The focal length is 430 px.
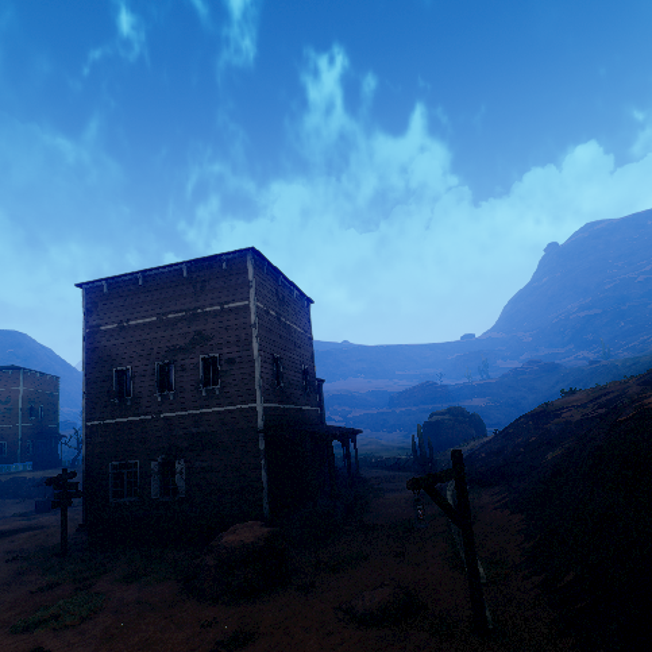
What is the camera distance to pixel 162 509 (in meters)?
16.0

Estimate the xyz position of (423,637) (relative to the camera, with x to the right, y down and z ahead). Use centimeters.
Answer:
(166, 537, 711)

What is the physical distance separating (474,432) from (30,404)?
52560 mm

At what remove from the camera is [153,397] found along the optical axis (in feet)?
56.2

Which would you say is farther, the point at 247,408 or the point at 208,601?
the point at 247,408

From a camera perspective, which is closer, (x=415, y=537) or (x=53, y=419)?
(x=415, y=537)

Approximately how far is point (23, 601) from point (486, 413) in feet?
247

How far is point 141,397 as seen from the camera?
56.7 feet

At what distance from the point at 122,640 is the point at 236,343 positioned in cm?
1014

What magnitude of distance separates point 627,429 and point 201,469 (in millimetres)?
13441

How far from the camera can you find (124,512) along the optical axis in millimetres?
16416

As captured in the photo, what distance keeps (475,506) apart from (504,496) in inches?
59.4

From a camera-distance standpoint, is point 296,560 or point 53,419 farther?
point 53,419

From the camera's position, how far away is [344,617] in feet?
27.4

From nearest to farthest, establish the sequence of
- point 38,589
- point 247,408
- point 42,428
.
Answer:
point 38,589 → point 247,408 → point 42,428

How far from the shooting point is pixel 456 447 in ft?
128

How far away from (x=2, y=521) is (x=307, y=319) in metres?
23.7

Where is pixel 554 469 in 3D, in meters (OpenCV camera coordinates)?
(7.59, 4.81, 14.24)

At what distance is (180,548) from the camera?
15.0 metres

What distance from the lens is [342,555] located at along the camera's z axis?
41.8ft

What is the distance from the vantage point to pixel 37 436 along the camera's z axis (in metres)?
48.2

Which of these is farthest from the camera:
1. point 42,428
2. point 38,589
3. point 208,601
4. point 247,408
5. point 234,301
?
point 42,428

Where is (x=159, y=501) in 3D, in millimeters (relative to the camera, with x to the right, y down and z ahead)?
(-6421, 6808, 16137)
